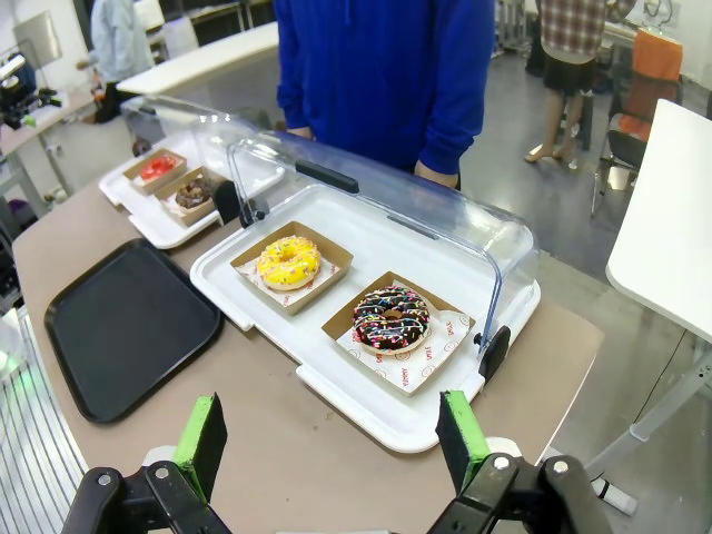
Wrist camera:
Q: What is the distance between the camera and the yellow donut in cm?
A: 56.9
Q: The yellow donut — how wide is it in reality in cm?
A: 8.9
